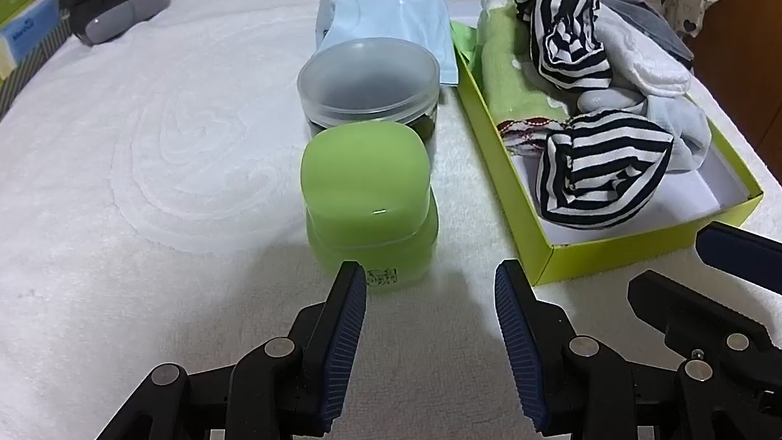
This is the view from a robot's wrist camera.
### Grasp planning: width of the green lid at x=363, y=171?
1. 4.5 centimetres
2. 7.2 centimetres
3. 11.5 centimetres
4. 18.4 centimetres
1

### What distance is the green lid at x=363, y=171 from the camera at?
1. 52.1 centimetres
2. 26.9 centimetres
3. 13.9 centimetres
3

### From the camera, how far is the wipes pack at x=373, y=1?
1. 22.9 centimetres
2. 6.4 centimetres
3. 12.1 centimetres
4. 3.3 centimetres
1

